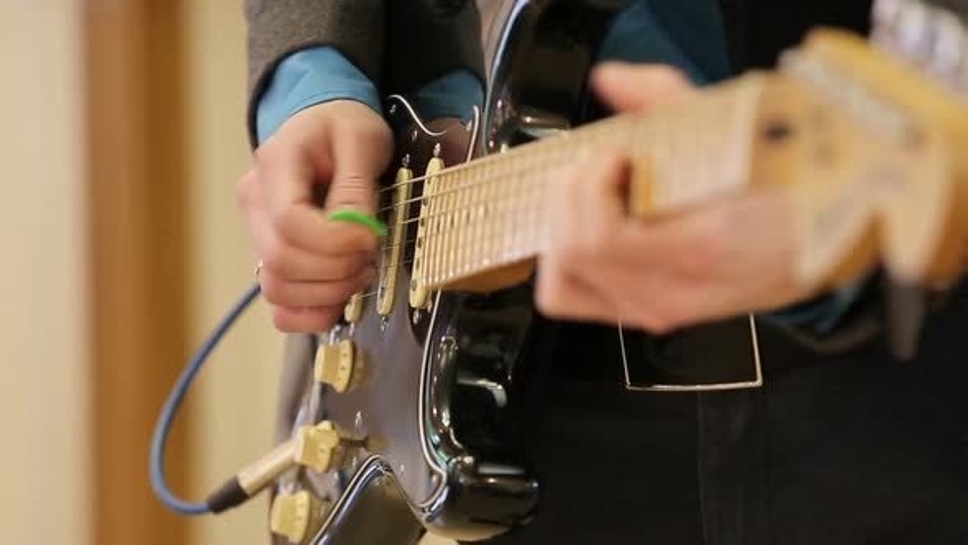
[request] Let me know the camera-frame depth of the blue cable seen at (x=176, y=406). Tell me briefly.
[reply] The blue cable seen at (x=176, y=406) sits about 1.35 meters away.
